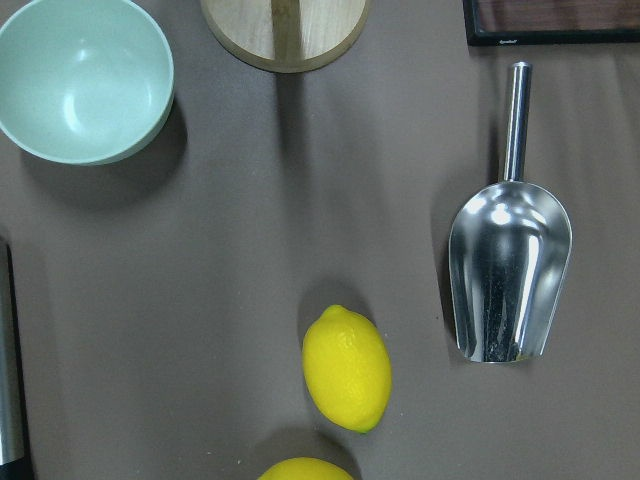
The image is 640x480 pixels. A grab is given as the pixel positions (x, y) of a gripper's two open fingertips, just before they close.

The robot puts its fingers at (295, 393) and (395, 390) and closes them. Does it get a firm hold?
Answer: Yes

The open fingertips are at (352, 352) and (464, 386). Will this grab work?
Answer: No

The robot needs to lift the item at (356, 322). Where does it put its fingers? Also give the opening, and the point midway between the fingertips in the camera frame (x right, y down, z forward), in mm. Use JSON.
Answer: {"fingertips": [[289, 366], [403, 364]], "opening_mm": 86, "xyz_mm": [19, 95, 346]}

